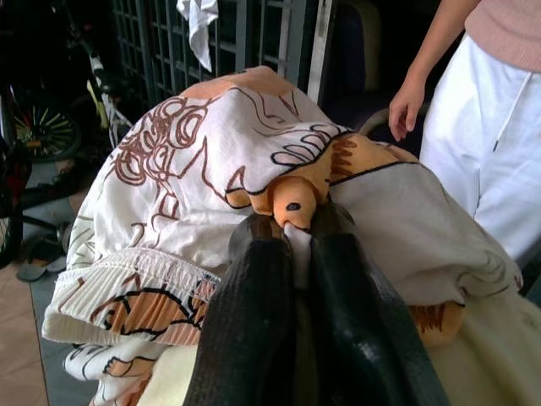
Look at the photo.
<question>Could you estimate how far the printed garment at 194,161 is from the camera, in m? A rough figure will do. Format: JSON</question>
<answer>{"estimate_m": 0.12}</answer>
<question>Could you estimate how far the spot at 323,147 is from the camera, in m? A rough figure will do. Format: JSON</question>
<answer>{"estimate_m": 0.10}</answer>
<question>Could you estimate how far the spot at 230,36 is from the camera, in m? A rough figure will do. Format: JSON</question>
<answer>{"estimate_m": 1.02}</answer>
<question>Could you estimate how far the spot at 174,203 is from the camera, in m? A rough figure will do. Format: JSON</question>
<answer>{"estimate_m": 0.12}</answer>
<question>Could you estimate how far the spot at 465,372 is from the camera, in m? A rough figure will do. Format: JSON</question>
<answer>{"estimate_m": 0.09}</answer>
